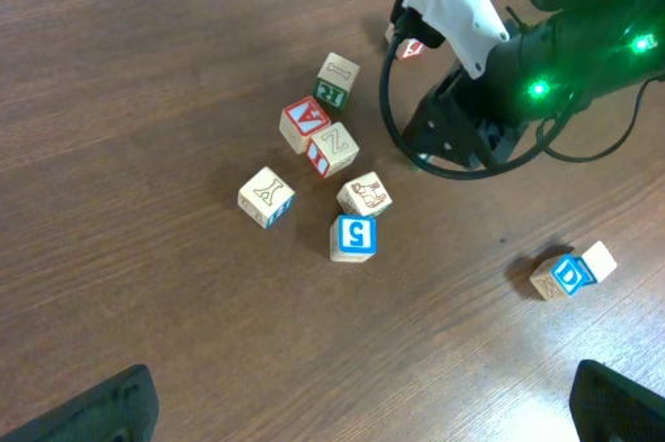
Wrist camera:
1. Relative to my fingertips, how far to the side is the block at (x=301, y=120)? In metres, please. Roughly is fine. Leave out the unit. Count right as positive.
-0.05
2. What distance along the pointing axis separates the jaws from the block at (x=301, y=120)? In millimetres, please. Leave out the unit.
279
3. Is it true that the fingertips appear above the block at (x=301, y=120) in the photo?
no
